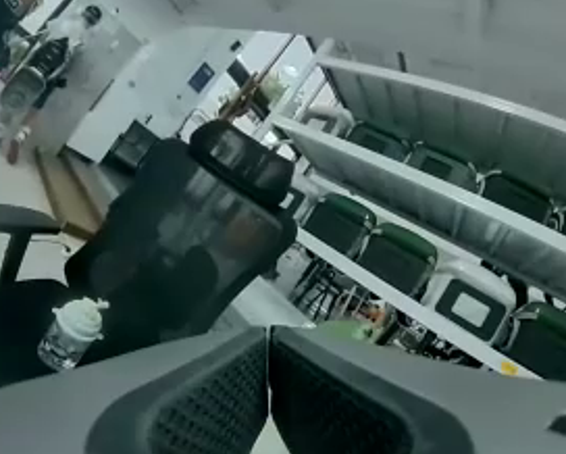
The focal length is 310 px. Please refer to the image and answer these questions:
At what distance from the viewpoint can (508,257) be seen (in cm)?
131.0

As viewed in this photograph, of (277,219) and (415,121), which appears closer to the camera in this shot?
(277,219)

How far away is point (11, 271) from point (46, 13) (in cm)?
413.2

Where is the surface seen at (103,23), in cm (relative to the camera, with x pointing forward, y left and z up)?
(286.9, 211.2, 229.6)

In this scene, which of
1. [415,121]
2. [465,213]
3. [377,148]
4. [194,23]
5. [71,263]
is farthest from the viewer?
[194,23]

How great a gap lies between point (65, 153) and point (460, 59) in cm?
437.9

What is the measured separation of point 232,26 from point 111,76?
5.398 feet

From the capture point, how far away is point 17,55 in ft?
8.974

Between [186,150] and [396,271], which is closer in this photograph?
[186,150]

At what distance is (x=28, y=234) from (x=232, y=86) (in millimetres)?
5289

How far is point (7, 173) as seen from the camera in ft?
7.192

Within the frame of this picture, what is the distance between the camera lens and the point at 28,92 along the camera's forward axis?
7.821 ft

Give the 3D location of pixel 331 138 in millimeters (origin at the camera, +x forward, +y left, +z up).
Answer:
(1384, -225, 398)

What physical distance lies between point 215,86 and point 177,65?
0.933m

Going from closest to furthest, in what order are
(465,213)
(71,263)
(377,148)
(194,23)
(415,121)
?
1. (71,263)
2. (465,213)
3. (377,148)
4. (415,121)
5. (194,23)

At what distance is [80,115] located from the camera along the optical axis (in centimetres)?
326.0

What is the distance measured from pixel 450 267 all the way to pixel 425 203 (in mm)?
350

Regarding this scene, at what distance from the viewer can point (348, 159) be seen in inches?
56.14

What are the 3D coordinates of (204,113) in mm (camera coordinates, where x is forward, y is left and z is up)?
(5041, 1337, 1916)

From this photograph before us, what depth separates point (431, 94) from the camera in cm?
129.9

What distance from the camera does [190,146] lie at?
3.122 feet

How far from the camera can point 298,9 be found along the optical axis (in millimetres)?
2734
